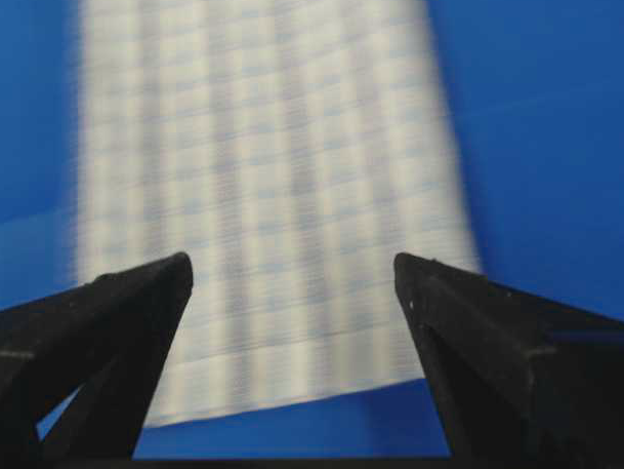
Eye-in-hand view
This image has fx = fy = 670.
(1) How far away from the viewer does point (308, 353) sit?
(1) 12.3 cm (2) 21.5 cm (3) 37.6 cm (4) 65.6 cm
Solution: (2)
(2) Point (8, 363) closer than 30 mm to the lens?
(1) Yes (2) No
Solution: (2)
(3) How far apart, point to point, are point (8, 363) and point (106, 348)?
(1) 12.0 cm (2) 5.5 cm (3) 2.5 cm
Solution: (3)
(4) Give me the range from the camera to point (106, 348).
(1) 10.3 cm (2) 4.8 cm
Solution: (1)
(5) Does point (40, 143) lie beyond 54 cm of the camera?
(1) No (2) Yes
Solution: (1)
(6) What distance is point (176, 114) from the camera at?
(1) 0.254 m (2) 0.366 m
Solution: (1)
